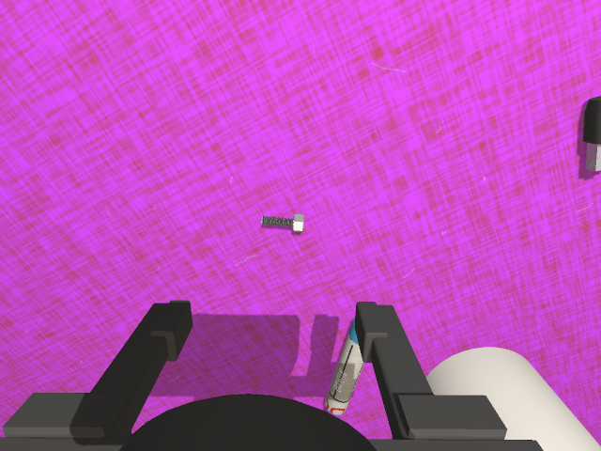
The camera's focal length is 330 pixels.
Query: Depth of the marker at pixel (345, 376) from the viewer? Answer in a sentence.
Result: Measured from the camera, the marker at pixel (345, 376) is 221 millimeters away.
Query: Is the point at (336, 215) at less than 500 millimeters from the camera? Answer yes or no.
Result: Yes.
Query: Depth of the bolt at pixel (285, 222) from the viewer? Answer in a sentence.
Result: The bolt at pixel (285, 222) is at a depth of 189 millimeters.
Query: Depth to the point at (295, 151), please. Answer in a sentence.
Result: The distance between the lens and the point at (295, 151) is 181 millimeters.
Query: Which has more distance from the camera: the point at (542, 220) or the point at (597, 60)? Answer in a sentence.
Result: Between the point at (597, 60) and the point at (542, 220), the more distant from the lens is the point at (542, 220).
